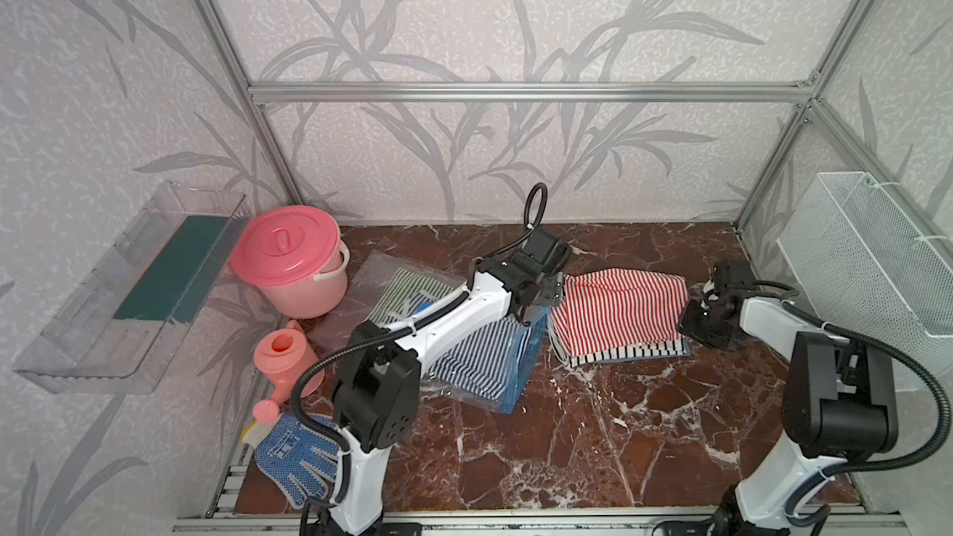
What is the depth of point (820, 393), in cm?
49.7
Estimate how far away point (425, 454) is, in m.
0.850
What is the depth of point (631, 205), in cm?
123.6
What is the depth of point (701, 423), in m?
0.883
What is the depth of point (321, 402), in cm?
91.9
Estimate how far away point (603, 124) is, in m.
1.051
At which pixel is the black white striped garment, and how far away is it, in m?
(675, 349), 0.970 m
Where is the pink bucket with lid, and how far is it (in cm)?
(297, 259), 91.0 cm
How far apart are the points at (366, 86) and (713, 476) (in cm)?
102.9
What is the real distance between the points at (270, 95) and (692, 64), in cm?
88.2
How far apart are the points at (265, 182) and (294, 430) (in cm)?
56.9
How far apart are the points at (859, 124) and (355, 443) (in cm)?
103.6
